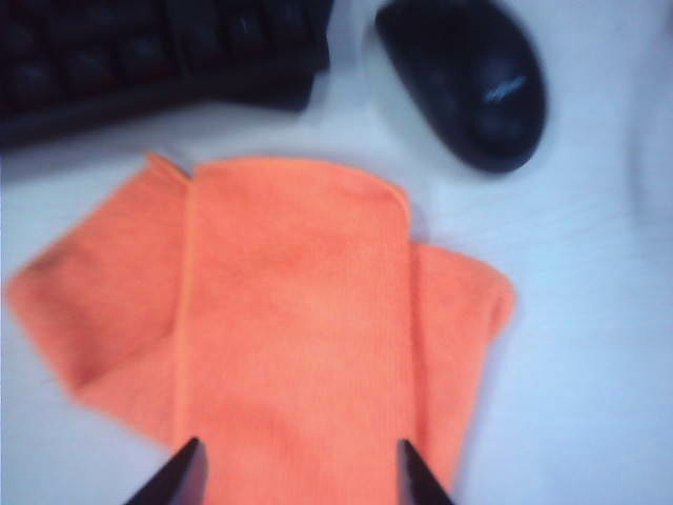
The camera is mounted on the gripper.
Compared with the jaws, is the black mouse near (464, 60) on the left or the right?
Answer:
Right
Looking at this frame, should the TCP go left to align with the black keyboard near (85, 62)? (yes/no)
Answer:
Yes
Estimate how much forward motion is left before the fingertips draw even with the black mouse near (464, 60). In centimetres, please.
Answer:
Roughly 17.6 cm
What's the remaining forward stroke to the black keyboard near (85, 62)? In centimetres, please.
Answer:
Roughly 15.7 cm
